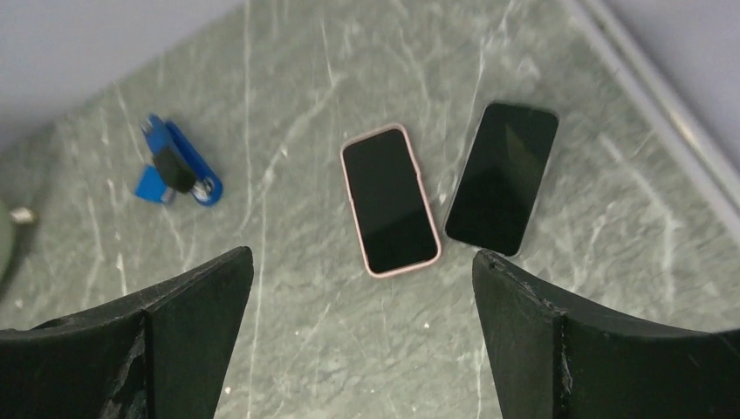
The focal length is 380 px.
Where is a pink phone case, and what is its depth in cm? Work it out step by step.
Position in the image: (389, 127)
Edges: (369, 132), (407, 271)
Apparent size = √((407 - 369)² + (271 - 132)²) = 144 px
Physical size ≈ 15.3 cm
Distance from the camera = focal length × physical size / apparent size = 380 × 15.3 / 144 = 40.4 cm
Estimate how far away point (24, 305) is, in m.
0.513
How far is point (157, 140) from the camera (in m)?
0.448
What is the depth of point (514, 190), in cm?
34.8
